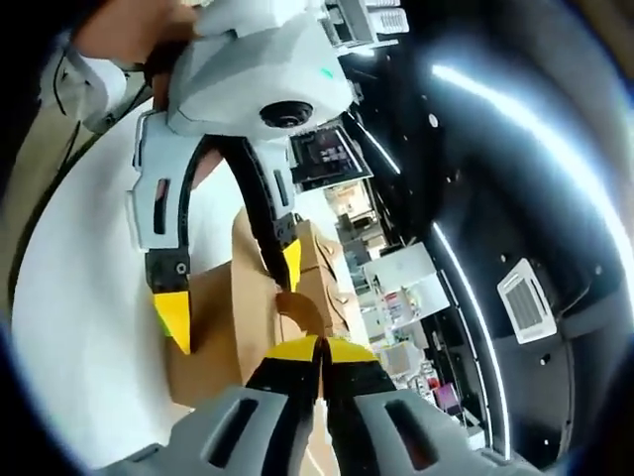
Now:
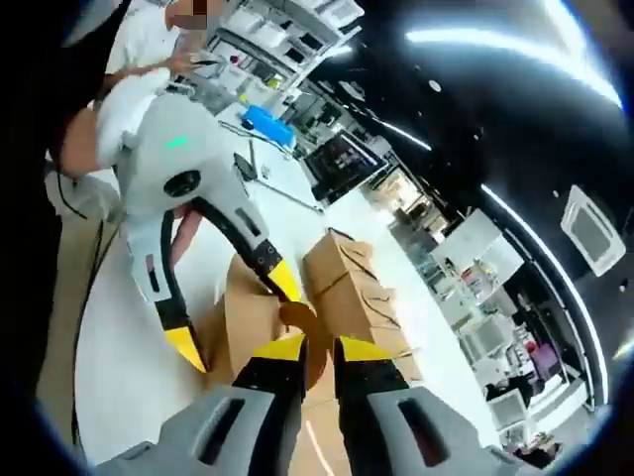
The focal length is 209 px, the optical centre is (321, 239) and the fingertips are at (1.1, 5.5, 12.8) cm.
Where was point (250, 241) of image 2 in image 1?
[277, 209]
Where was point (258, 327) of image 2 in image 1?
[258, 313]
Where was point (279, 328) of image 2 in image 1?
[274, 316]
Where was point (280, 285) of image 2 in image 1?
[290, 267]
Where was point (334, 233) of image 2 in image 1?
[312, 223]
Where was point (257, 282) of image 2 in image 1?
[258, 255]
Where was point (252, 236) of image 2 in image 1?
[280, 204]
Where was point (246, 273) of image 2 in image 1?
[249, 241]
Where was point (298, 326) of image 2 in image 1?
[293, 319]
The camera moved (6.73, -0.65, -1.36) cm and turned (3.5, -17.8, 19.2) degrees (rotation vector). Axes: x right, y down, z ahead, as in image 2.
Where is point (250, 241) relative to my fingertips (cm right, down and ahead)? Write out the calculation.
In image 1: (277, 209)
Lens distortion: small
Without the rotation = (277, 209) rotated by (-3.5, 17.8, -19.2) degrees = (336, 227)
Shift in x = 336 − 250 = 86 px
Pixels from centre = 336 − 321 = 15 px
Depth = (focal length × move right − pixels from centre × move ahead) / shift = (209 × 6.73 − 15 × (-1.36)) / 86 = (1406.57 − (-20.4)) / 86 = 1426.97 / 86 = 16.6 cm
Right of the camera ≈ -5.9 cm
Down from the camera ≈ 0.2 cm
Offset = (right, down, depth) − fingertips = (-5.9, 0.2, 16.6) − (1.1, 5.5, 12.8) = (-7.0, -5.3, 3.8) cm
If I closed now, would that point be between the fingertips? no
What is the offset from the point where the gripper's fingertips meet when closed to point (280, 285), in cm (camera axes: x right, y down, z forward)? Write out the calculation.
In image 1: (290, 267)
Lens distortion: small
Without the rotation = (290, 267) rotated by (-3.5, 17.8, -19.2) degrees = (368, 278)
Shift in x = 368 − 280 = 88 px
Pixels from centre = 368 − 321 = 47 px
Depth = (focal length × move right − pixels from centre × move ahead) / shift = (209 × 6.73 − 47 × (-1.36)) / 88 = (1406.57 − (-63.92)) / 88 = 1470.49 / 88 = 16.7 cm
Right of the camera = (x − centre x) × depth / focal length = (280 − 321) × 16.7 / 209 = -3.3 cm
Down from the camera = (y − centre y) × depth / focal length = (285 − 239) × 16.7 / 209 = 3.7 cm
Offset = (right, down, depth) − fingertips = (-3.3, 3.7, 16.7) − (1.1, 5.5, 12.8) = (-4.4, -1.8, 3.9) cm
If I closed now, would that point be between the fingertips? no
